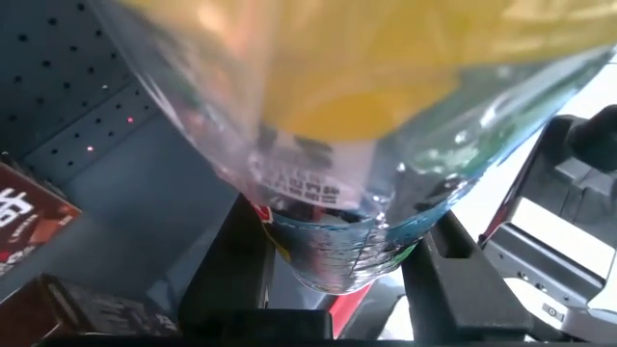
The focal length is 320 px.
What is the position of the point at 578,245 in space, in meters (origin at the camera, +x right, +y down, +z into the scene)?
(0.336, 0.082, 0.387)

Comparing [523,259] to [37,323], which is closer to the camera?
[37,323]

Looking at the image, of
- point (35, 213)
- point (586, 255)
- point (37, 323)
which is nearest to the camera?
point (37, 323)

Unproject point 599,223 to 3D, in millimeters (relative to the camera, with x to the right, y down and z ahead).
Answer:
(373, 56, 400)

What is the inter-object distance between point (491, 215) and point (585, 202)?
0.112 metres

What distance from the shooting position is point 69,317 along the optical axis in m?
0.128

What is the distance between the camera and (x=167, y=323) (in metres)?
0.237

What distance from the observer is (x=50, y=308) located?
0.422ft

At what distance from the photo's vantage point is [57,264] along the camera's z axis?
0.276 m

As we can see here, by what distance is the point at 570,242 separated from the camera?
389 millimetres

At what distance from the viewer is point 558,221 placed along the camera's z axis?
1.325ft

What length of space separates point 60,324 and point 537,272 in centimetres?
47.1

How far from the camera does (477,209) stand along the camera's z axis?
0.468 m

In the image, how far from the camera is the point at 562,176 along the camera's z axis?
436 millimetres

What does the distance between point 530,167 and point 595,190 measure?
8.1 cm

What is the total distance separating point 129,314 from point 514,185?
19.71 inches

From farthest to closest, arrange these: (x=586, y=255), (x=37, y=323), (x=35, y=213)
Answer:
(x=586, y=255), (x=35, y=213), (x=37, y=323)

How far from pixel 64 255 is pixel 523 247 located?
0.510m

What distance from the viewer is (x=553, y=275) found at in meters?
0.382

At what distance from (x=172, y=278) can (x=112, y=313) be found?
9.9cm

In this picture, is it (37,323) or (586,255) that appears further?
(586,255)

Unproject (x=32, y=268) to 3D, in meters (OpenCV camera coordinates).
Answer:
(-0.239, 0.078, 0.272)
